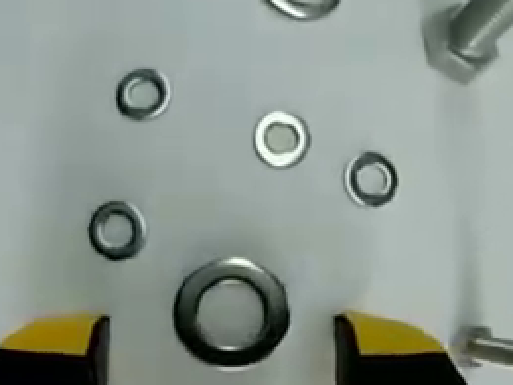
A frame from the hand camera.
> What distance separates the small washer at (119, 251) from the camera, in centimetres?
Its depth is about 12.9 centimetres.
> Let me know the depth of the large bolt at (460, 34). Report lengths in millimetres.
Approximately 130 millimetres.
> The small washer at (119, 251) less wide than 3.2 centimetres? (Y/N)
Y
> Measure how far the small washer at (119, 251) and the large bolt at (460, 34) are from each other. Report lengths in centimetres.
It's about 14.2 centimetres.
